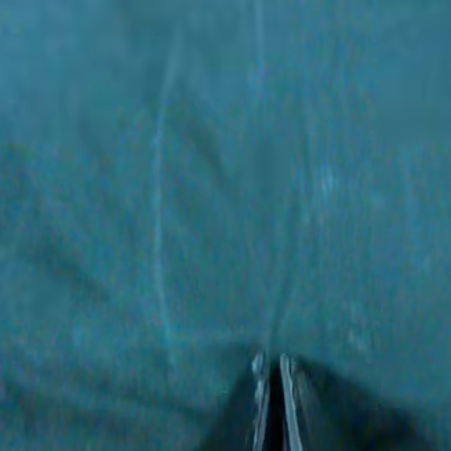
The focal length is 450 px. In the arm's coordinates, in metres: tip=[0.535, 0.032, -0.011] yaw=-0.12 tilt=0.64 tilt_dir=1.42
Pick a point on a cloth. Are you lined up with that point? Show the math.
Cloth: pixel (193, 174)
Going straight down, the gripper lands at: (284, 376)
Offset right in the picture ~ -0.023 m
Offset up in the picture ~ 0.046 m
Picture right, in the arm's axes = (cos(yaw), sin(yaw)) = (cos(-0.12), sin(-0.12)) = (0.993, -0.120)
Picture up, in the arm's axes = (-sin(yaw), cos(yaw)) = (0.120, 0.993)
Move = offset right * picture right + offset up * picture up = -0.023 * (0.993, -0.120) + 0.046 * (0.120, 0.993) = (-0.017, 0.048) m
New position = tip + move = (0.535, 0.032) + (-0.017, 0.048) = (0.518, 0.080) m
Length of the move = sqrt((-0.017)**2 + 0.048**2) = 0.051 m
Lined up (within 0.02 m)? 0.051 >= 0.02, so no
